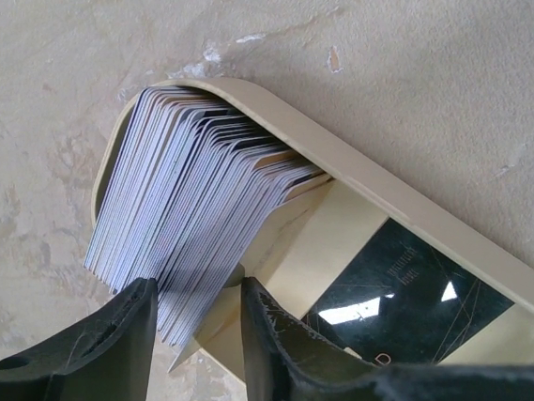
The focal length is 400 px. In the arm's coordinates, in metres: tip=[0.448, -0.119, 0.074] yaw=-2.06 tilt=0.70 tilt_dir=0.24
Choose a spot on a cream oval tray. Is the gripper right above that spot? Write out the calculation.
Cream oval tray: at (313, 235)
Going straight down, the gripper lands at: (197, 286)
Offset right in the picture: about 0.028 m
Offset up in the picture: about 0.008 m
Picture right, in the arm's axes = (cos(yaw), sin(yaw)) = (cos(-2.06), sin(-2.06)) = (-0.470, -0.883)
Picture up, in the arm's axes = (-sin(yaw), cos(yaw)) = (0.883, -0.470)
Move = offset right * picture right + offset up * picture up = 0.028 * (-0.470, -0.883) + 0.008 * (0.883, -0.470) = (-0.006, -0.028) m
New position = tip + move = (0.448, -0.119) + (-0.006, -0.028) = (0.442, -0.147) m
Length of the move = sqrt((-0.006)^2 + (-0.028)^2) = 0.029 m
Lined up (within 0.02 m)? 0.029 >= 0.02, so no
